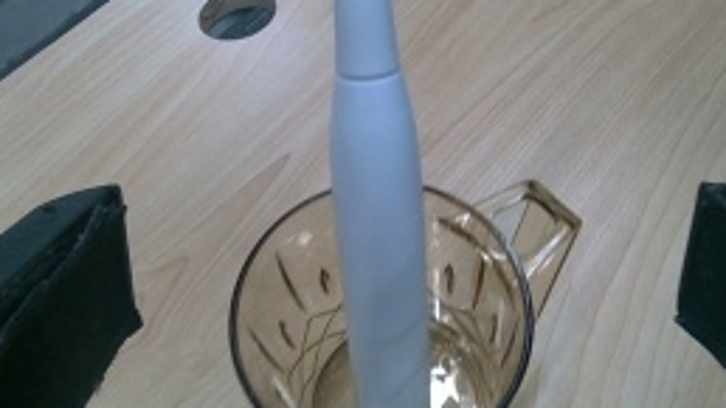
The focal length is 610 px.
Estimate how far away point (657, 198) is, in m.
0.27
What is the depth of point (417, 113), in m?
0.32
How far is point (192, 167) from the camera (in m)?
0.32
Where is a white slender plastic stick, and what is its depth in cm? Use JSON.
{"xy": [375, 158], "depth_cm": 14.5}
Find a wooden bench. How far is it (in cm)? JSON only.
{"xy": [645, 35], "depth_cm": 32.8}
